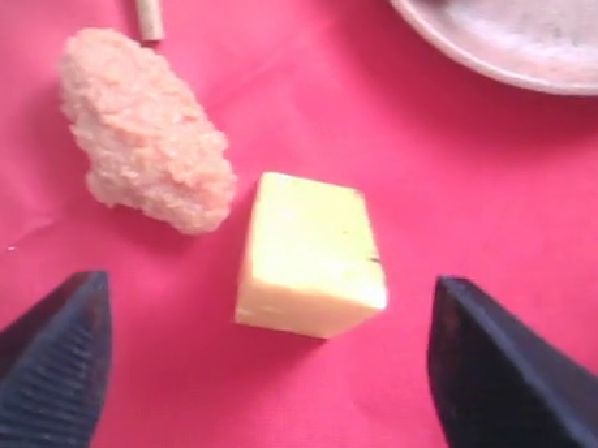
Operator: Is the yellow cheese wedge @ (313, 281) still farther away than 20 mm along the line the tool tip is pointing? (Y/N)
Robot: Y
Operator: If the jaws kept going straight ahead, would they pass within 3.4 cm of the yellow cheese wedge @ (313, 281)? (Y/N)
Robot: Y
